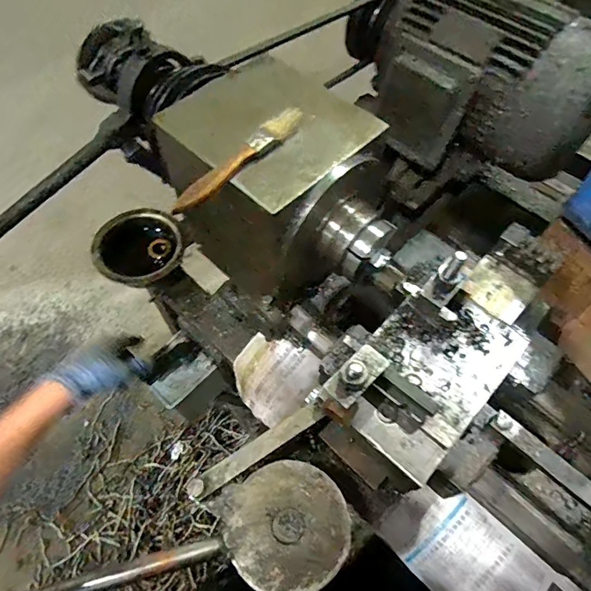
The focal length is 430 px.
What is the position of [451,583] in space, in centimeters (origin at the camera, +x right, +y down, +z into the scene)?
(16.7, 31.0, 46.5)

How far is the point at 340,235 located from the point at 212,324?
0.31 meters

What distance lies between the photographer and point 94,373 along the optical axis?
19.69 inches

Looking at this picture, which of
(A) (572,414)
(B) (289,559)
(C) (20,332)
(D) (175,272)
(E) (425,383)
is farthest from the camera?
(C) (20,332)

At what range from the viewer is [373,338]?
407mm

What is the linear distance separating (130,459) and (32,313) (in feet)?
2.06

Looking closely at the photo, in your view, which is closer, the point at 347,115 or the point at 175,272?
the point at 347,115

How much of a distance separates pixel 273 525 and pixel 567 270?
452mm

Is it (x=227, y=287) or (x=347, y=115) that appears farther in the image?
(x=227, y=287)

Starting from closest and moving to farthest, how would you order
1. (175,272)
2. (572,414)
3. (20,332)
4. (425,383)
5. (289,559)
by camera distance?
1. (289,559)
2. (425,383)
3. (572,414)
4. (175,272)
5. (20,332)

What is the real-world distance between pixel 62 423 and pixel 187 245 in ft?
2.97

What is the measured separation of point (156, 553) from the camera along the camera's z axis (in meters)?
1.07

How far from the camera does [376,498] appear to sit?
385 millimetres

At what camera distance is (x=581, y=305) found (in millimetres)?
525

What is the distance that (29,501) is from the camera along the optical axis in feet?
3.80

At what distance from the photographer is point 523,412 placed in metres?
0.48

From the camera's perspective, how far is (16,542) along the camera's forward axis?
1.11 m

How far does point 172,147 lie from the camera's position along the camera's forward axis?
1.526ft

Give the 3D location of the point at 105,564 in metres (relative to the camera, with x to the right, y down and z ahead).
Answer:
(-0.475, 0.673, 1.083)

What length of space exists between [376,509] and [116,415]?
1102 millimetres

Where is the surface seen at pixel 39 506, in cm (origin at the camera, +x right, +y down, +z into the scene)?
(-68.6, 56.5, 115.9)

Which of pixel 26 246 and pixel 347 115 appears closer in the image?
pixel 347 115

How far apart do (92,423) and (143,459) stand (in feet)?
0.67
